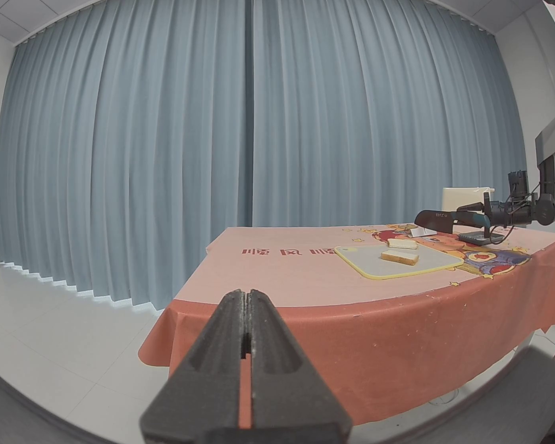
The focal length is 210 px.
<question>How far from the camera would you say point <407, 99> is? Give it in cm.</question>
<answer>127.7 cm</answer>
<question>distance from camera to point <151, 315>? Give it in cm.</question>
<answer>125.2 cm</answer>
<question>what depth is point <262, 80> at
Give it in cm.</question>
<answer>112.8 cm</answer>
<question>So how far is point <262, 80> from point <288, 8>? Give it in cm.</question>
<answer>73.4 cm</answer>
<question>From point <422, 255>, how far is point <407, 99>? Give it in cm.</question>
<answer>142.5 cm</answer>
